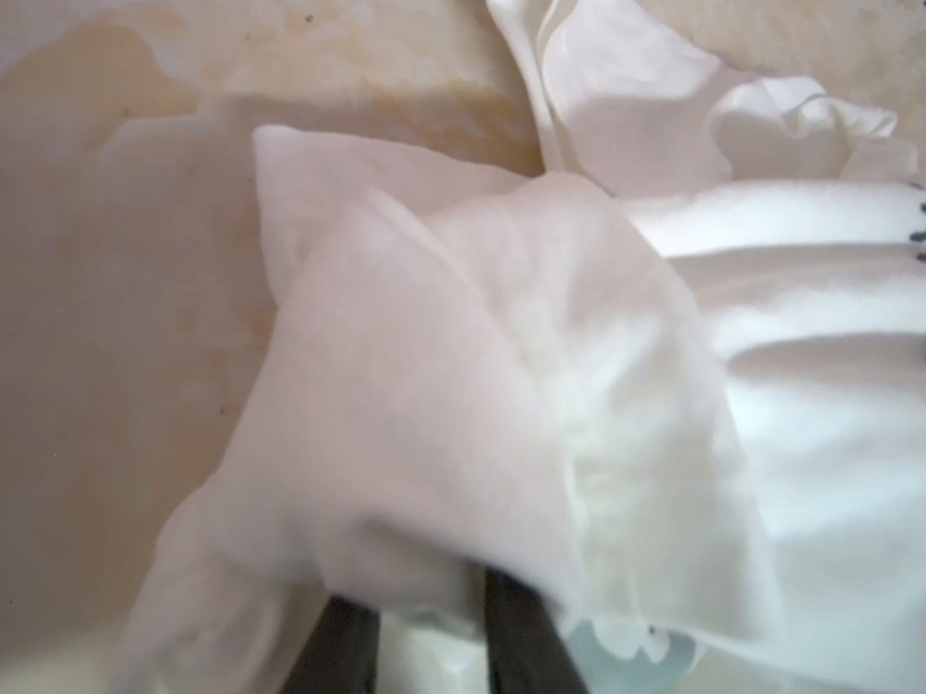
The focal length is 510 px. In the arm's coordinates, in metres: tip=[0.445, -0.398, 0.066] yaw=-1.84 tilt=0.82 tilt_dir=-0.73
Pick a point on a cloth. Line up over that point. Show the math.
Cloth: at (742, 408)
Where the gripper would land: (425, 593)
Gap right in the picture: about 0.060 m
Gap up in the picture: about 0.030 m
Picture right, in the arm's axes = (cos(yaw), sin(yaw)) = (cos(-1.84), sin(-1.84)) = (-0.266, -0.964)
Picture up, in the arm's axes = (-sin(yaw), cos(yaw)) = (0.964, -0.266)
Move = gap right * picture right + gap up * picture up = 0.060 * (-0.266, -0.964) + 0.030 * (0.964, -0.266) = (0.013, -0.066) m
Goal = tip + move = (0.445, -0.398) + (0.013, -0.066) = (0.458, -0.464) m
Length of the move = sqrt(0.013^2 + (-0.066)^2) = 0.067 m
Lined up before the move (within 0.02 m)? 0.067 >= 0.02, so no
